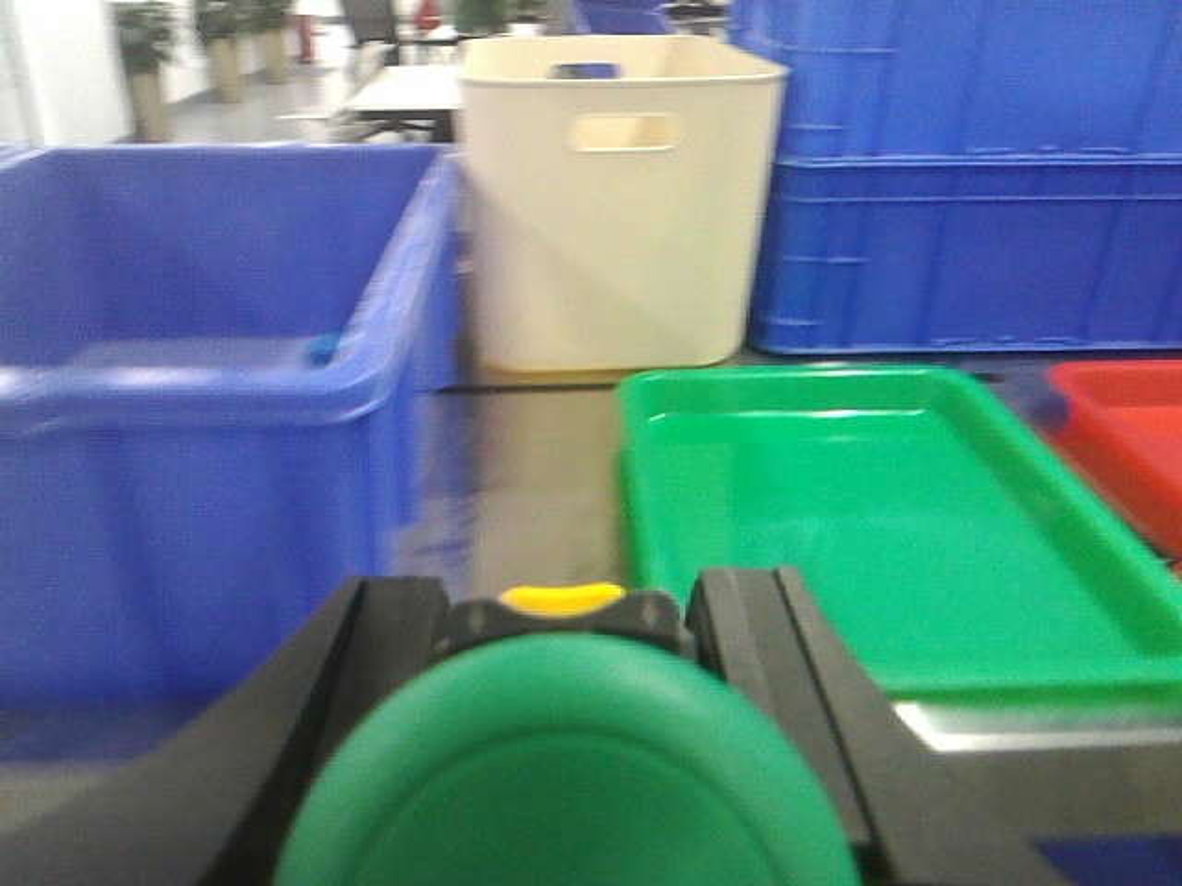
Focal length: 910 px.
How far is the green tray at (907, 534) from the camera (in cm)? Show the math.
True span ≈ 25.9 cm
Edge pixels: (632, 534), (1131, 534)
Apparent span = 1131 - 632 = 499 px
Distance = focal length × true span / apparent span = 910 × 25.9 / 499 = 47.2 cm
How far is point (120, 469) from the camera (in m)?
0.339
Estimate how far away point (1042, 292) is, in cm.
73.7
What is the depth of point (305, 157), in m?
0.709
